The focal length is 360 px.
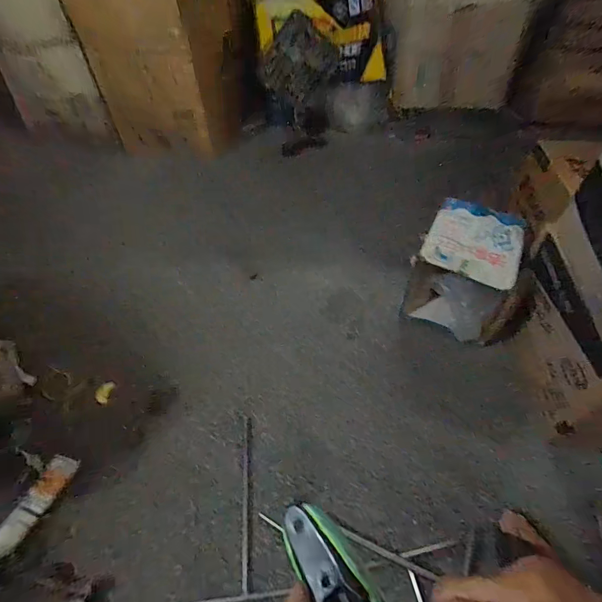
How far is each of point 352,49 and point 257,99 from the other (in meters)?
0.42

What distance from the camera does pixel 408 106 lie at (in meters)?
1.49

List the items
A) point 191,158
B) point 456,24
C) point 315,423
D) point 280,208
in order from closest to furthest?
point 315,423 < point 456,24 < point 191,158 < point 280,208

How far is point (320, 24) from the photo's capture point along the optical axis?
1318 millimetres

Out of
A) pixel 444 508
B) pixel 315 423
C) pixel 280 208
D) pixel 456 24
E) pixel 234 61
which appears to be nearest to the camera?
pixel 444 508

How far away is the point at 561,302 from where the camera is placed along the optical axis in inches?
28.14

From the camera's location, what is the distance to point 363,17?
1.33 m

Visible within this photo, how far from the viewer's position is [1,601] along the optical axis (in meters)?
0.55

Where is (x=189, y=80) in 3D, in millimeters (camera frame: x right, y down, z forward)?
(-433, -856, 1386)

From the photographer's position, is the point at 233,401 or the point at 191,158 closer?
the point at 233,401

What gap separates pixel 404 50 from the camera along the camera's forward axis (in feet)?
4.57

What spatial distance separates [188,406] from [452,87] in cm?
147.4

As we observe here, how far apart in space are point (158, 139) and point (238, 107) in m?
0.36

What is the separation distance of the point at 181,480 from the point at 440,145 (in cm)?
151.5

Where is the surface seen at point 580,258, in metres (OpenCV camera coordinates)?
(0.531, -0.081, 0.679)

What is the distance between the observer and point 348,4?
1.30m

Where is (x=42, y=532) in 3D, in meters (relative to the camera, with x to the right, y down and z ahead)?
(-0.445, 0.398, 0.615)

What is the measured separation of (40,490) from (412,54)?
69.02 inches

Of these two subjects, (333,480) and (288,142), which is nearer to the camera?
(333,480)

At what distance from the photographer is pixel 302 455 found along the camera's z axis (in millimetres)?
719

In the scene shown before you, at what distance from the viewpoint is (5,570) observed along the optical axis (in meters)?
0.57

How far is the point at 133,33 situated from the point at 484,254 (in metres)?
1.38

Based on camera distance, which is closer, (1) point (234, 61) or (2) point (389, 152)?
(1) point (234, 61)
